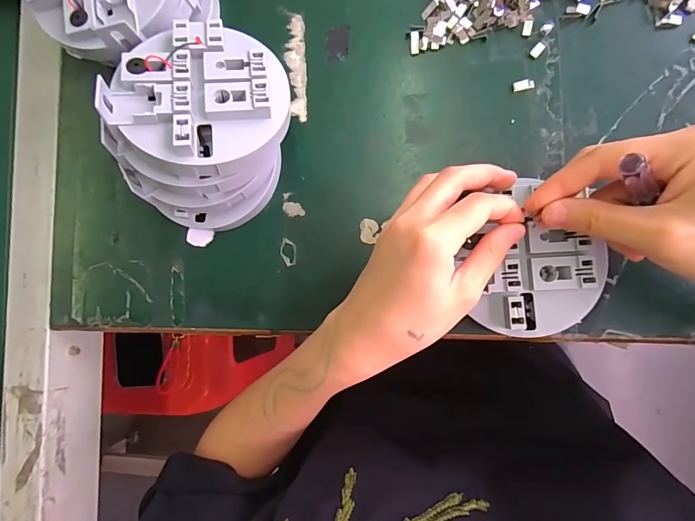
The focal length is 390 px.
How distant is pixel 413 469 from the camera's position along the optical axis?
246 millimetres

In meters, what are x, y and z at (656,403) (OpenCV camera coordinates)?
(0.785, 0.363, 1.005)

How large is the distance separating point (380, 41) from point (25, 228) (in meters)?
0.319

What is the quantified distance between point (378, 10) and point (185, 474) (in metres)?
0.382

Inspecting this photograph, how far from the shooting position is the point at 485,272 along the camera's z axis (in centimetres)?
22.6

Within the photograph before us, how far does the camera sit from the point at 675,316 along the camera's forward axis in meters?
0.262

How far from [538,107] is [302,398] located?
0.852 feet

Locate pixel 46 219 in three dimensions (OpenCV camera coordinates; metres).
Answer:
(-0.243, -0.033, 0.305)

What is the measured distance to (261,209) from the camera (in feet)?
0.945

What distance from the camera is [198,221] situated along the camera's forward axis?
0.282 m

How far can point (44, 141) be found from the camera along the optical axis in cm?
30.7

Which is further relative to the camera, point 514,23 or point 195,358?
point 195,358

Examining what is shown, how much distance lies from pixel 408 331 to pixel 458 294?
0.035m

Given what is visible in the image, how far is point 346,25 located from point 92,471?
17.23 inches

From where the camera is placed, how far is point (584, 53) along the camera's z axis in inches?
10.80

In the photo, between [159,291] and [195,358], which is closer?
[159,291]

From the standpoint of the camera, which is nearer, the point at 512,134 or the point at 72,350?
the point at 512,134

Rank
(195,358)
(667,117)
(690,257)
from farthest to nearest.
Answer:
(195,358) → (667,117) → (690,257)

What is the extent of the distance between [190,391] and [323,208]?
45.4 centimetres

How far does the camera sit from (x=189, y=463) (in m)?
0.303

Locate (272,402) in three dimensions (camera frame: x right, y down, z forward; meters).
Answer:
(-0.052, 0.099, 0.269)

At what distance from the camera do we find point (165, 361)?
22.77 inches

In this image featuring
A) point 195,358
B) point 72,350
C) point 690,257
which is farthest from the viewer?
point 195,358
